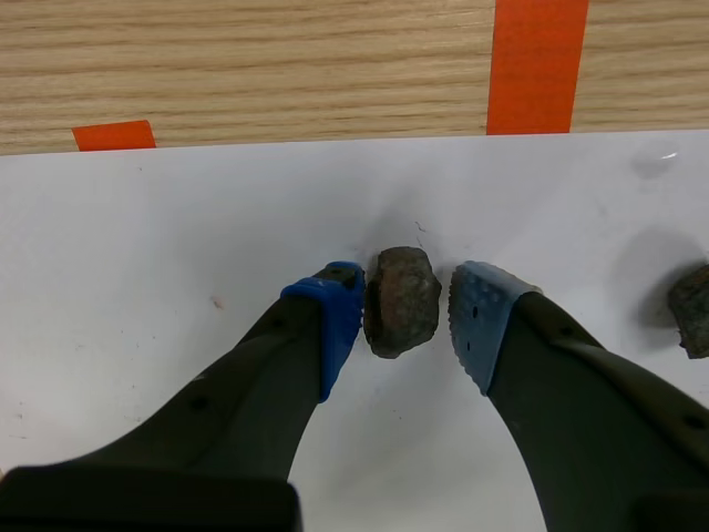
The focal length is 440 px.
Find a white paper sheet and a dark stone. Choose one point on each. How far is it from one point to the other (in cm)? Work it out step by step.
White paper sheet: at (122, 243), depth ≈ 12.1 cm
Dark stone: at (402, 296), depth ≈ 12.1 cm
Gap across the image ≈ 8.0 cm
Depth gap = 12.1 − 12.1 = 0.0 cm
Total distance = √(gap across the image² + depth gap²) = √(8.0² + 0.0²) = 8.0 cm
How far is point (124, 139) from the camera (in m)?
0.11
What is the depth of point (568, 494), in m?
0.09
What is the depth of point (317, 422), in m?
0.15
